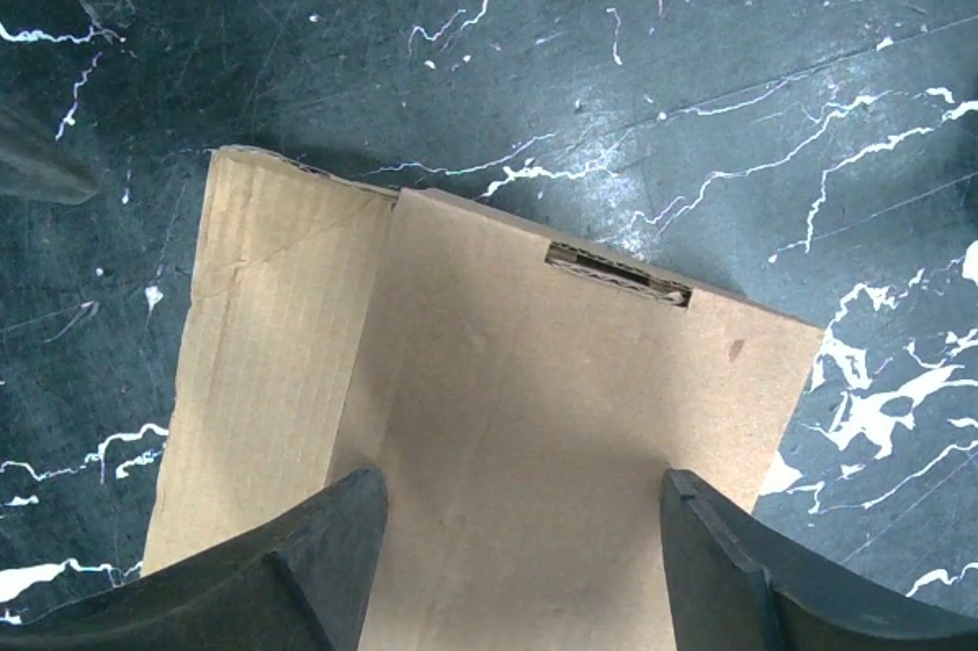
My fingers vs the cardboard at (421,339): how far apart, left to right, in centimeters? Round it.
left: 2 centimeters
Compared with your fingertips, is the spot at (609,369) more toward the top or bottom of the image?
top
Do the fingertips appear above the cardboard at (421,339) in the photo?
no
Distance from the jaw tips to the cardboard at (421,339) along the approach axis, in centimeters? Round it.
2 centimeters
